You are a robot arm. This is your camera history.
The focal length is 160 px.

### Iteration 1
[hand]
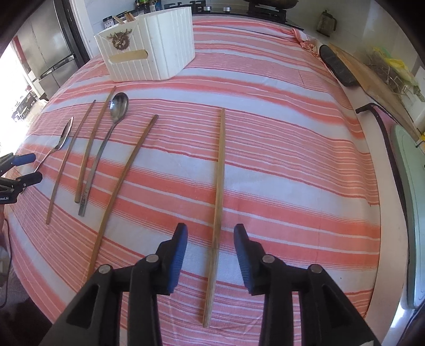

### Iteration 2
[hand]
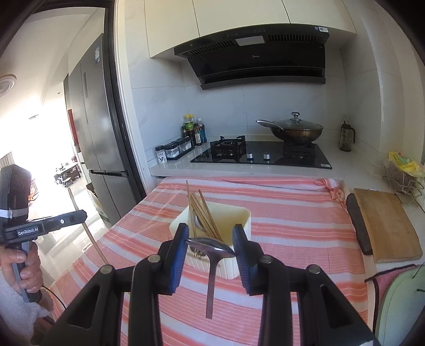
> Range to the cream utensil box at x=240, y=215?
Around 37.5 centimeters.
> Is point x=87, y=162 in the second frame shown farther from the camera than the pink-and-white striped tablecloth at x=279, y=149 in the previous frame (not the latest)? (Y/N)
Y.
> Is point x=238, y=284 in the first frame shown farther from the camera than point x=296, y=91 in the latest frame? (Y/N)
N.
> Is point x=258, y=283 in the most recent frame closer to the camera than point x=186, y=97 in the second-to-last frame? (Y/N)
Y.
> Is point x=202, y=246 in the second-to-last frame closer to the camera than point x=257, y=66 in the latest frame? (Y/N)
Y.
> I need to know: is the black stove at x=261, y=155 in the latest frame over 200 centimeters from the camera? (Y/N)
N.
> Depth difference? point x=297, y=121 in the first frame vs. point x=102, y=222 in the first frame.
Around 4.4 centimeters.
